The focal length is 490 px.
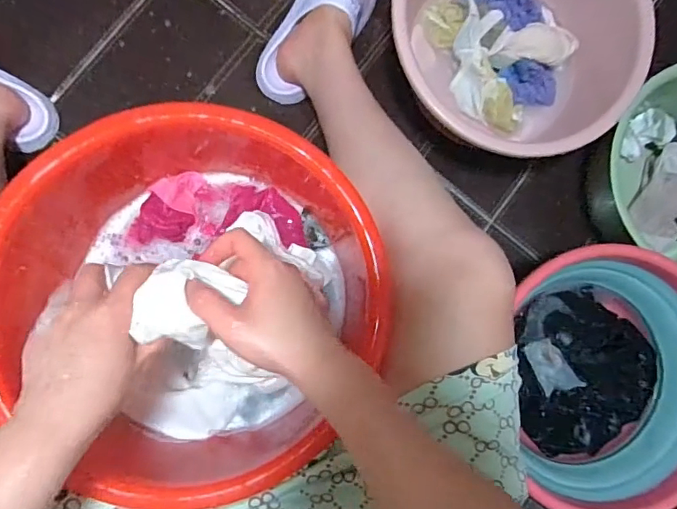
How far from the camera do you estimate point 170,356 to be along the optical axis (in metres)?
0.57

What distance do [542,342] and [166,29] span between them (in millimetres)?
714

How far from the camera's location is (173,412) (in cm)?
52.8

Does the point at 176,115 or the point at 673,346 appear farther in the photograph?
the point at 673,346

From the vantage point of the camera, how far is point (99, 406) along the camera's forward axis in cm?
33.0

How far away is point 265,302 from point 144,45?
56.6cm

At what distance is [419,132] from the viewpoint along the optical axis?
0.77 metres

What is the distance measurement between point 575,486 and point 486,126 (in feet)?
1.82

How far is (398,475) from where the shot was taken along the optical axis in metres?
0.31

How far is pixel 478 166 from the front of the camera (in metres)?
0.81

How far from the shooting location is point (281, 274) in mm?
364

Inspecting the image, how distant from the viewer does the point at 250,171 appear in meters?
0.58

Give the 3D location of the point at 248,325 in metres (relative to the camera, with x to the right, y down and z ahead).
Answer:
(-0.062, 0.050, 0.345)

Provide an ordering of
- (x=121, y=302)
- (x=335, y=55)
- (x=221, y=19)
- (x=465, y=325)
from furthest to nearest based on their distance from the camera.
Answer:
(x=221, y=19) > (x=335, y=55) > (x=465, y=325) > (x=121, y=302)

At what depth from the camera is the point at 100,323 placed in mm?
344

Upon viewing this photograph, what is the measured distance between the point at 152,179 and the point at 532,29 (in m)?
0.58

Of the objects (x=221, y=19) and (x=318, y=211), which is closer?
(x=318, y=211)

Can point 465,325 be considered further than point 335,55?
No

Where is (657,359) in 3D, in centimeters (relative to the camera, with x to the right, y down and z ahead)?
(47.6, 15.6, 69.7)

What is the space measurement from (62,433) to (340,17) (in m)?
0.61

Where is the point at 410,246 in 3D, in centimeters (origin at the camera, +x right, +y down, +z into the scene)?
(7.1, -0.7, 47.6)

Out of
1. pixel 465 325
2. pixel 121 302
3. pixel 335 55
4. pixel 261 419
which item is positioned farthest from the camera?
pixel 335 55

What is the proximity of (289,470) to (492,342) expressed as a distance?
0.710ft
